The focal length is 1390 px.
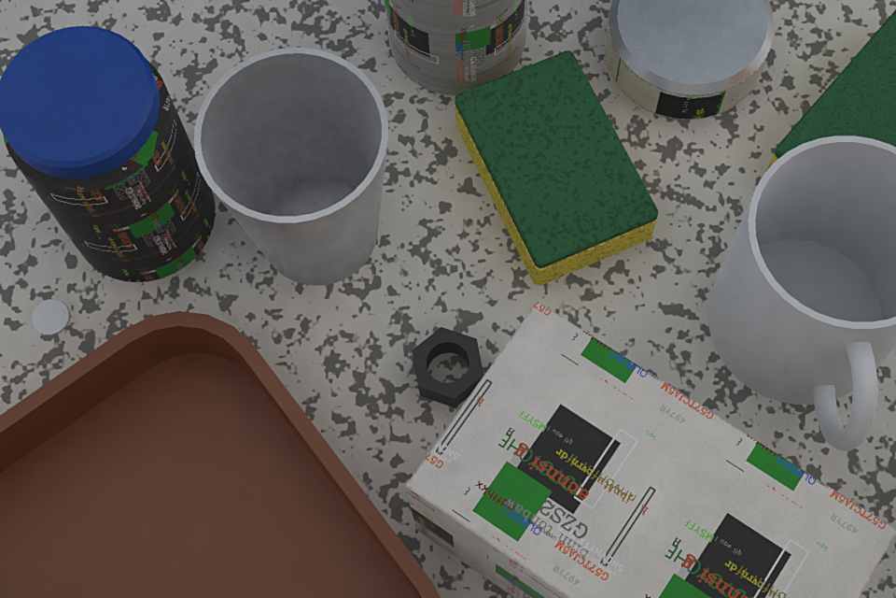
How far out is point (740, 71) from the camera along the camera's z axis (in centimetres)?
70.4

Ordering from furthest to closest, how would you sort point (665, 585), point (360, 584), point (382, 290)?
point (382, 290)
point (360, 584)
point (665, 585)

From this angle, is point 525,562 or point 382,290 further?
point 382,290

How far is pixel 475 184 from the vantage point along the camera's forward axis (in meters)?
0.724

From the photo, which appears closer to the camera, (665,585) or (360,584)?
(665,585)

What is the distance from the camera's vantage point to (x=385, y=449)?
2.220ft

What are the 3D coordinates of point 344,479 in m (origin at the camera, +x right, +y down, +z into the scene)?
(-0.047, 0.081, 0.627)

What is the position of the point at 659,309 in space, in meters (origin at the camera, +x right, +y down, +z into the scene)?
(0.106, 0.005, 0.698)

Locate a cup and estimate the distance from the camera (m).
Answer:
[298,159], 0.703 m

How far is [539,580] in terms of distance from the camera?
0.565 metres

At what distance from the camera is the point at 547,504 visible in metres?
0.568

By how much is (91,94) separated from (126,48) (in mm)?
26

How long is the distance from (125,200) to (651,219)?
0.251m

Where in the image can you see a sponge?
(554, 167)

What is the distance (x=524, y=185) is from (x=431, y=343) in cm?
9.1

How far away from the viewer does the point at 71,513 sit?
66.7cm

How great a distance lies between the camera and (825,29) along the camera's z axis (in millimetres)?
750

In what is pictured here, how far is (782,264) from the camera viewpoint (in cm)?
70.0

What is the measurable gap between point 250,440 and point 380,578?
0.093 m
